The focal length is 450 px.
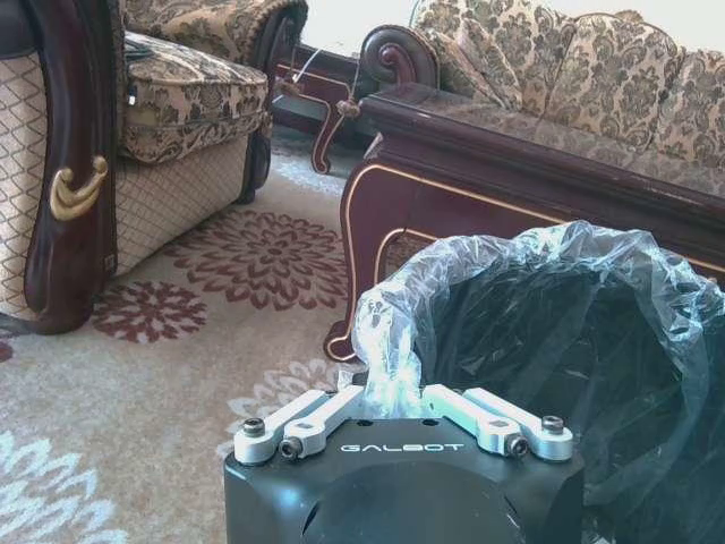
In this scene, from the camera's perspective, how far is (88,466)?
0.578 metres

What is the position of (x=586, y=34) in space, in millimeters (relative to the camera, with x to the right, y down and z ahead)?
(1036, -1139, 2057)

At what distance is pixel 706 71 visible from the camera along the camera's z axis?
6.584 feet

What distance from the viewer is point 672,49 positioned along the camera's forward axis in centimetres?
203.1

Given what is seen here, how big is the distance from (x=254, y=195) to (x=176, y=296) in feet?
2.053

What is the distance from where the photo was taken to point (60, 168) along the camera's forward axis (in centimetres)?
63.8

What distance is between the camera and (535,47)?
206.9 centimetres

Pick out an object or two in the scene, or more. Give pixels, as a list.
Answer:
- bin [566,374]

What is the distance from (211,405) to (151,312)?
10.85 inches

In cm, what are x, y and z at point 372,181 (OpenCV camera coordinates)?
(1.3, -15.9, 73.1)

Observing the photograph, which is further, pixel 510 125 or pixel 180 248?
pixel 180 248

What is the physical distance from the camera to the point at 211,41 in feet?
3.745

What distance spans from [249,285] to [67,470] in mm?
555

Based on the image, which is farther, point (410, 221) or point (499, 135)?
point (410, 221)

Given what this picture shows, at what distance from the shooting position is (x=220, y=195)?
1235 millimetres

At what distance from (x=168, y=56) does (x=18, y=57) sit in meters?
0.359

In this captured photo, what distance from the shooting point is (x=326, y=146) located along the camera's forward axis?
1.948 m
